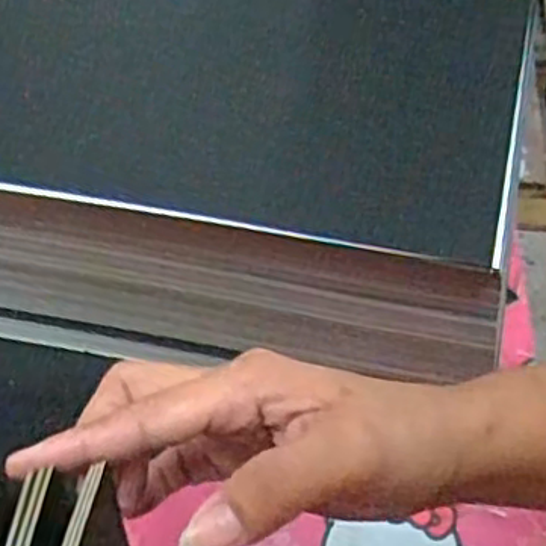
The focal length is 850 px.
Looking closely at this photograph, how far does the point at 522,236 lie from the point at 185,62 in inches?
47.17

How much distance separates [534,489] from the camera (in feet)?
1.018

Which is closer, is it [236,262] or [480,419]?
[480,419]

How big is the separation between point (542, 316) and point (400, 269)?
3.908 ft

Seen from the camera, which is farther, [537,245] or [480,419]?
[537,245]

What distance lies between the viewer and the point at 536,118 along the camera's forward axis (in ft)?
5.782

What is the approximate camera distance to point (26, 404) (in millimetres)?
567

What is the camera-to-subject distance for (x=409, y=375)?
0.529m

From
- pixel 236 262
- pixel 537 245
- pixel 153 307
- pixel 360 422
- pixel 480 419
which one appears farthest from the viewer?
pixel 537 245

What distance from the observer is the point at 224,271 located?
1.662ft

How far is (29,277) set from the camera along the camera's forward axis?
1.852 ft

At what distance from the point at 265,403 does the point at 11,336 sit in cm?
37.1

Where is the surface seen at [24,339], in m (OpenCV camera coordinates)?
(-0.171, 0.046, 0.593)

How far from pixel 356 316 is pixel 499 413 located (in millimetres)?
212

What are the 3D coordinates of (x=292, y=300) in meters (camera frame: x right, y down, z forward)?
(0.012, 0.016, 0.508)

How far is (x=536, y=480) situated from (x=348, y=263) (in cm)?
19.4

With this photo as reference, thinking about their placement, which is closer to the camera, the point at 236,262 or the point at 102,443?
the point at 102,443

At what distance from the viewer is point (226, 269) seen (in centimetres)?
50.5

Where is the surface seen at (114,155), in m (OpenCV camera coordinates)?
(-0.123, -0.092, 0.661)

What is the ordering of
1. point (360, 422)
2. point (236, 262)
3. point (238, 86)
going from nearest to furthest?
point (360, 422) → point (236, 262) → point (238, 86)

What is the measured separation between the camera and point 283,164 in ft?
2.172

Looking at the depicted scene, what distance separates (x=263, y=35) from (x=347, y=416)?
1.369ft

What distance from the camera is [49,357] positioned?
58.7 cm
